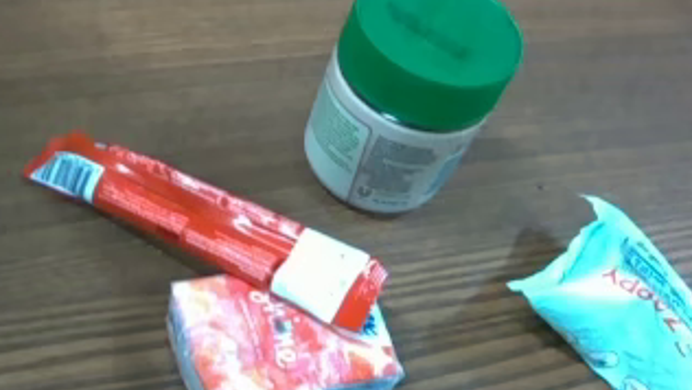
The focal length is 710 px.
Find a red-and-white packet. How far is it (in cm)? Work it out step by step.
Position in the image: (283, 255)
Opposite edges: (192, 252), (221, 191)
Size in the image = √((221 - 192)² + (252 - 191)²) = 68 px
Actual size ≈ 2.5 cm
Depth = focal length · actual size / size in the image = 710 · 2.5 / 68 = 26.1 cm
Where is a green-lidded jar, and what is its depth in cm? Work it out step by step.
Position in the image: (423, 62)
Opposite edges: (333, 53), (478, 126)
Size in the image = √((478 - 333)² + (126 - 53)²) = 162 px
Actual size ≈ 6.1 cm
Depth = focal length · actual size / size in the image = 710 · 6.1 / 162 = 26.7 cm
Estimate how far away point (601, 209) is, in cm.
29.2
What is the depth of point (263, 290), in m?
0.251
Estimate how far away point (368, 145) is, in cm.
27.8
